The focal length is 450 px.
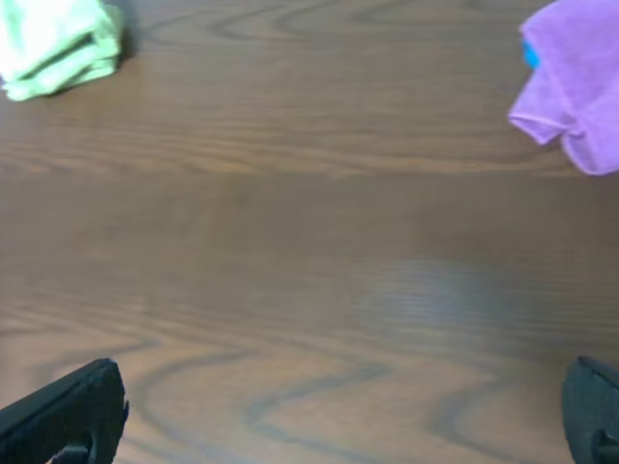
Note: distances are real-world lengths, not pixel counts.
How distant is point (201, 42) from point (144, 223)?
0.280 metres

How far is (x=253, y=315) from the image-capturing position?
1.243 feet

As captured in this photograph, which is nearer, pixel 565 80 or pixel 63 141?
pixel 565 80

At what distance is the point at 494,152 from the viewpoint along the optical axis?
15.85 inches

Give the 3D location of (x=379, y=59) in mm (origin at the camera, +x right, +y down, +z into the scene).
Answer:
(80, -195, 503)

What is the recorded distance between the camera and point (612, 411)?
0.250ft

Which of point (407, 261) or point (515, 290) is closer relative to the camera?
point (515, 290)

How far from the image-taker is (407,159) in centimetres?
42.2

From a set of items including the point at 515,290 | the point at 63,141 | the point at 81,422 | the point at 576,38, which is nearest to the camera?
the point at 81,422

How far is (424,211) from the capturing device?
15.33 inches

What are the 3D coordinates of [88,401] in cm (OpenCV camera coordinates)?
(-4.0, 3.1, 8.5)

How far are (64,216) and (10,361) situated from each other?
152mm

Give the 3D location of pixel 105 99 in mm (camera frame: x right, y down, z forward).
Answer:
(-256, -167, 582)

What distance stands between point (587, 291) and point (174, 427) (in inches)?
12.80

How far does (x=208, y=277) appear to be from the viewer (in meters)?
0.408

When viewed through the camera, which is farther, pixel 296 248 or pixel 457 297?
pixel 296 248

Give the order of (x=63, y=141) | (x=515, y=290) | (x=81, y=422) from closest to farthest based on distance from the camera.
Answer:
(x=81, y=422)
(x=515, y=290)
(x=63, y=141)

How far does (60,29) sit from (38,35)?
0.104 feet

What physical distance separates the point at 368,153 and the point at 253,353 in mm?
213

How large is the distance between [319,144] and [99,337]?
27.0cm

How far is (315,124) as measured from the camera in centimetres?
47.3

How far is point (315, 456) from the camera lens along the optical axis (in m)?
0.313

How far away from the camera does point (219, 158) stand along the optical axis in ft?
1.580
